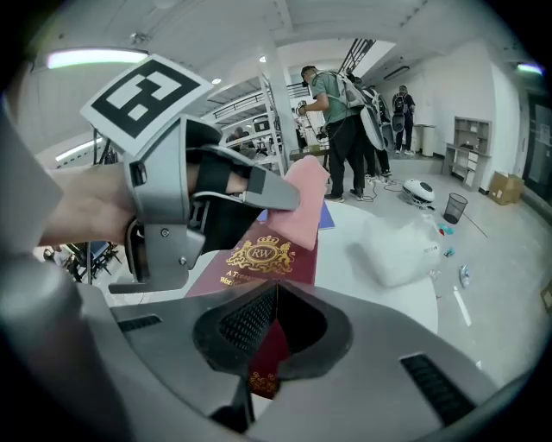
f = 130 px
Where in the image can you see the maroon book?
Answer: 264,258
